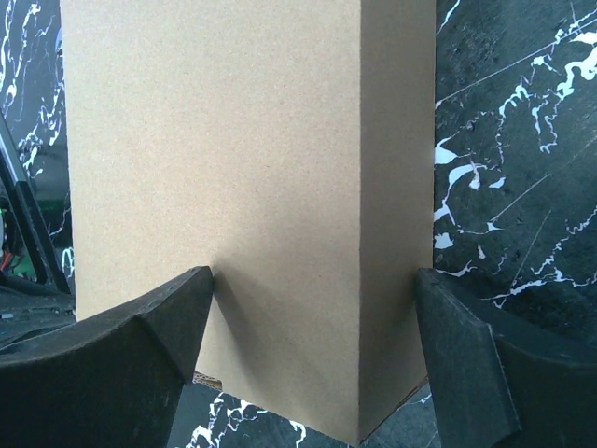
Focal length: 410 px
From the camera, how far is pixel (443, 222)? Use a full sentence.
Pixel (443, 222) appears at a camera distance of 15.8 cm.
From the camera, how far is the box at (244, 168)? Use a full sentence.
The box at (244, 168) appears at a camera distance of 14.2 cm.
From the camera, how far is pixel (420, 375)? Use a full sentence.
Pixel (420, 375) appears at a camera distance of 15.1 cm.
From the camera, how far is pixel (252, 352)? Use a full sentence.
Pixel (252, 352) appears at a camera distance of 14.4 cm.
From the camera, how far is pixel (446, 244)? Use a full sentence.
Pixel (446, 244) appears at a camera distance of 15.8 cm.
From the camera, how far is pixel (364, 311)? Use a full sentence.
Pixel (364, 311) appears at a camera distance of 11.8 cm.
